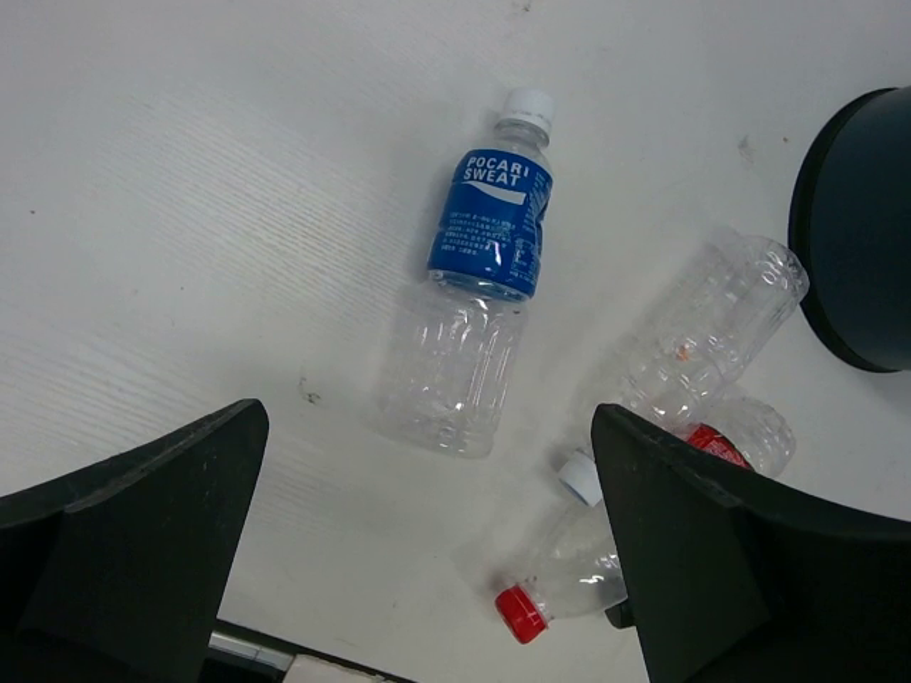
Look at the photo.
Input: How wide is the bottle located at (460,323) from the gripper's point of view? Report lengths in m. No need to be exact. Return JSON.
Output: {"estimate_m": 0.06}
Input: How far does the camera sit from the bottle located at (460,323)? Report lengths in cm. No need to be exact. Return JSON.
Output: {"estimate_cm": 35}
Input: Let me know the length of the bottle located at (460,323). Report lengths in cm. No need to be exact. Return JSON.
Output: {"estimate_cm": 22}
